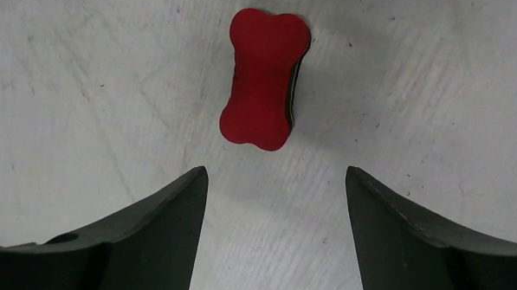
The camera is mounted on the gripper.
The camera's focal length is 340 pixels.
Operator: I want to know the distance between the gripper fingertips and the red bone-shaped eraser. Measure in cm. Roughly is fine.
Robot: 5
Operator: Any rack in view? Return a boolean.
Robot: false
